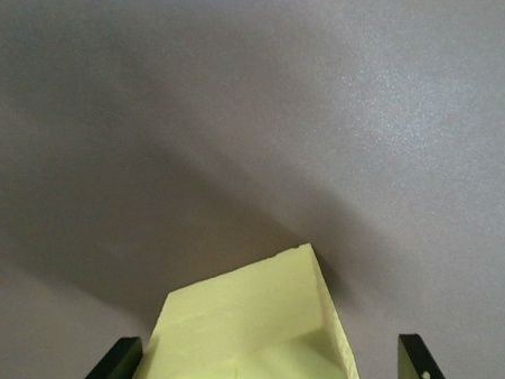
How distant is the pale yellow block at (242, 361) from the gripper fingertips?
Approximately 1.7 in
